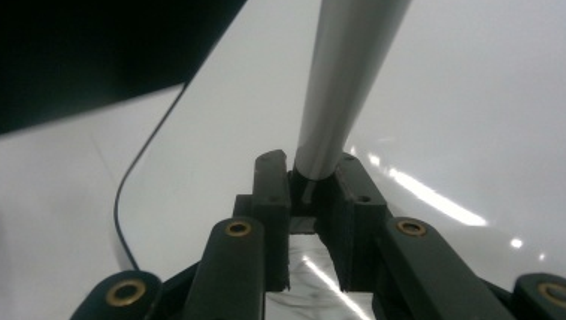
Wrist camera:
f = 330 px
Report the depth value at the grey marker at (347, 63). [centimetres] Around 5.6 cm
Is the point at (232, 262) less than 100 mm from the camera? Yes
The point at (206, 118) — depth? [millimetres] Around 193 mm
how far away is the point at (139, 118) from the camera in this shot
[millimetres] Around 376 mm
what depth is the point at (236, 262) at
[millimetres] Around 61 mm
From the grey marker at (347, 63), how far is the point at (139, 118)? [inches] Around 14.5 in
